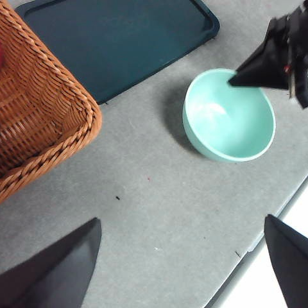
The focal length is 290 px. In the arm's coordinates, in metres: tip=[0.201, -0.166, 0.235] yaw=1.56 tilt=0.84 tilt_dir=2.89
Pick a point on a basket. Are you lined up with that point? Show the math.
Basket: pixel (31, 128)
Spot straight below the gripper: (131, 267)
Error right in the image ≈ -0.121 m
Error up in the image ≈ 0.138 m
Image right, in the arm's axes = (cos(yaw), sin(yaw)) = (cos(1.56), sin(1.56)) = (0.011, 1.000)
Image up, in the arm's axes = (-sin(yaw), cos(yaw)) = (-1.000, 0.011)
Move = error right * image right + error up * image up = -0.121 * (0.011, 1.000) + 0.138 * (-1.000, 0.011) = (-0.139, -0.119) m
Goal = tip + move = (0.201, -0.166) + (-0.139, -0.119) = (0.062, -0.285) m
Distance to move = sqrt((-0.139)^2 + (-0.119)^2) = 0.183 m
Lined up (within 0.02 m)? 0.183 >= 0.02, so no
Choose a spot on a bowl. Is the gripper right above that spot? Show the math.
Bowl: pixel (230, 122)
Spot straight below the gripper: (131, 267)
Error right in the image ≈ 0.124 m
Error up in the image ≈ 0.195 m
Image right, in the arm's axes = (cos(yaw), sin(yaw)) = (cos(1.56), sin(1.56)) = (0.011, 1.000)
Image up, in the arm's axes = (-sin(yaw), cos(yaw)) = (-1.000, 0.011)
Move = error right * image right + error up * image up = 0.124 * (0.011, 1.000) + 0.195 * (-1.000, 0.011) = (-0.194, 0.126) m
Goal = tip + move = (0.201, -0.166) + (-0.194, 0.126) = (0.007, -0.040) m
Distance to move = sqrt((-0.194)^2 + 0.126^2) = 0.231 m
Lined up (within 0.02 m)? 0.231 >= 0.02, so no
